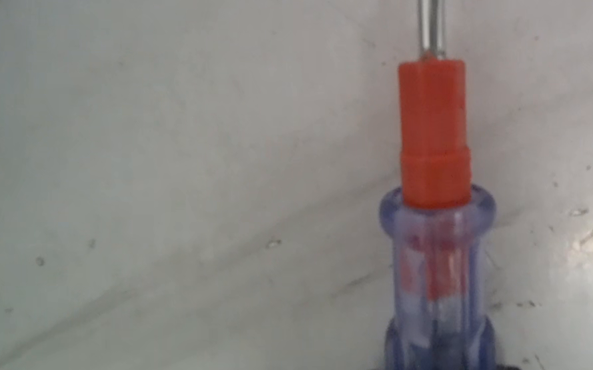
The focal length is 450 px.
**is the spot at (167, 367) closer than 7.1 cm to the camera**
No.

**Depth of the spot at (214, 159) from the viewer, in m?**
0.091 m.

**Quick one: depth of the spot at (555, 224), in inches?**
3.1 in.

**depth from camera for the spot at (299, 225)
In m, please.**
0.091 m.

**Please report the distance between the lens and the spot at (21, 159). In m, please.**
0.101 m.

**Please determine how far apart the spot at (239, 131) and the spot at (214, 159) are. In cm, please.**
0.7 cm.

